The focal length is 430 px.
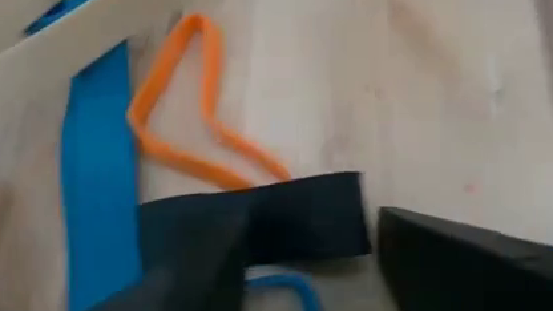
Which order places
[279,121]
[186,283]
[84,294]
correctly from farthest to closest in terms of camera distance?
[279,121], [84,294], [186,283]

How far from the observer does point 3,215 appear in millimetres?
125

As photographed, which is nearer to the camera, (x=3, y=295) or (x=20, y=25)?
(x=3, y=295)

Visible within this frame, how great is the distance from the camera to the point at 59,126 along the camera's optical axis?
5.33 inches

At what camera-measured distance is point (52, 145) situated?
0.133 m

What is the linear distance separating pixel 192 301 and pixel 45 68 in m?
0.092

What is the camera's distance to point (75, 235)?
4.52 inches

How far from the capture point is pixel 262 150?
12.5cm

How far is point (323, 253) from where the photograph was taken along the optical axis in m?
0.099

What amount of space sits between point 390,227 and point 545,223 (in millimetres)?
44

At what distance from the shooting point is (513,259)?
6.5 centimetres

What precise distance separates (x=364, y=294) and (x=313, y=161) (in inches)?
1.50

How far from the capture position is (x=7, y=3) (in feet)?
0.469

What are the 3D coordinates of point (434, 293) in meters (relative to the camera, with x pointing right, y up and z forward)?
(0.029, -0.025, 0.079)

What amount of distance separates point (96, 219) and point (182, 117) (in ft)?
0.128

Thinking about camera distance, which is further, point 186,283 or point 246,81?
point 246,81

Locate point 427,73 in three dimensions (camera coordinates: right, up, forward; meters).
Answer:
(0.046, 0.025, 0.131)

